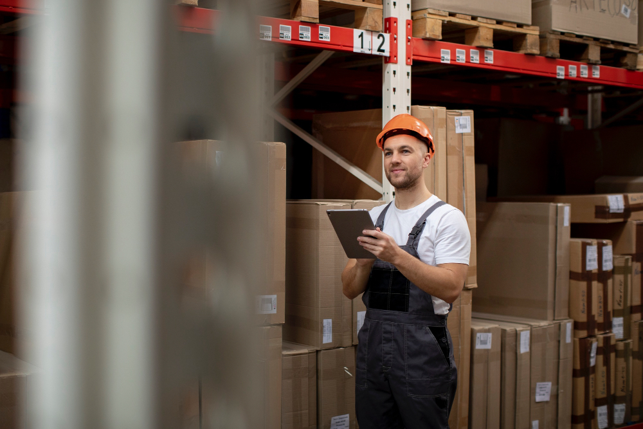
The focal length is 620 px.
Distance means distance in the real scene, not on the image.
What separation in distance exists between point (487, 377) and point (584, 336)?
0.87 metres

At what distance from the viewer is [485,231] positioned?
4.29 metres

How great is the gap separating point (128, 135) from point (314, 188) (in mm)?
3653

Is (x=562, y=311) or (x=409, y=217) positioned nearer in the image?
(x=409, y=217)

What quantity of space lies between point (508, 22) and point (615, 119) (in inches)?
99.7

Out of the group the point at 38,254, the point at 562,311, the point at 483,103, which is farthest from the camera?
the point at 483,103

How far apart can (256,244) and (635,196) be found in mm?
4690

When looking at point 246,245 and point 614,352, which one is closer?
point 246,245

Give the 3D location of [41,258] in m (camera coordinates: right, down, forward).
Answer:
(-0.15, 0.02, 0.33)

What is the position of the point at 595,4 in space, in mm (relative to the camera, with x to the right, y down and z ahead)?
(1869, -1428, 4215)

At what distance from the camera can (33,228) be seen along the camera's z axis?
0.33 metres

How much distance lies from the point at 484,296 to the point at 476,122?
1.44m

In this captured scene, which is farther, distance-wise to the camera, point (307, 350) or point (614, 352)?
point (614, 352)

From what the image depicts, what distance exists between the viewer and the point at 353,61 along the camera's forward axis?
4.21m

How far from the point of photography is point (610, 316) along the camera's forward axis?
4324 millimetres

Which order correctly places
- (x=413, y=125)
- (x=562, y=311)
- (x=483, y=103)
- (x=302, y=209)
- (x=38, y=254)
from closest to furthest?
1. (x=38, y=254)
2. (x=413, y=125)
3. (x=302, y=209)
4. (x=562, y=311)
5. (x=483, y=103)

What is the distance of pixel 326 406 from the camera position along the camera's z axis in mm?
3105

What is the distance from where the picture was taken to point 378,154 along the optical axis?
11.3 ft

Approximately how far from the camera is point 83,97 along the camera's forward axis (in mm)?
331

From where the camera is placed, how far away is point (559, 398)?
159 inches

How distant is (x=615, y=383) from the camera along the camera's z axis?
4.40 metres

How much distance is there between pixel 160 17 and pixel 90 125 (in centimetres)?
7

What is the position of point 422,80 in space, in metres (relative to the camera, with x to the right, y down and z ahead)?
(0.76, -1.01, 4.66)
